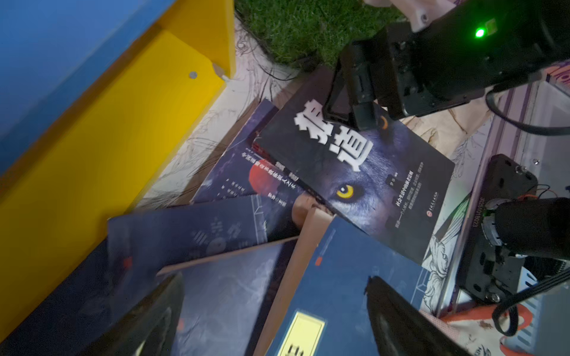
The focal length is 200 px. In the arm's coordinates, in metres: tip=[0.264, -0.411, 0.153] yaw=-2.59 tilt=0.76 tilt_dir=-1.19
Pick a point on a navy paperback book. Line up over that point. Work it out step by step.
Navy paperback book: at (378, 176)
Going straight down, the gripper lands at: (260, 262)
Offset right in the image ≈ 0.138 m
Offset up in the image ≈ 0.084 m
Image right, in the arm's axes = (cos(yaw), sin(yaw)) = (cos(-2.59), sin(-2.59)) = (-0.852, -0.524)
Image up, in the arm's axes = (-sin(yaw), cos(yaw)) = (0.524, -0.852)
Move = offset right × image right + offset up × image up = 0.138 × (-0.852, -0.524) + 0.084 × (0.524, -0.852) = (-0.074, -0.144) m
Goal = tip + move = (0.264, -0.411) + (-0.074, -0.144) = (0.190, -0.555) m
Distance to move = √((-0.074)² + (-0.144)²) = 0.162 m
Lined up to begin with (within 0.02 m)? 0.162 ≥ 0.02, so no
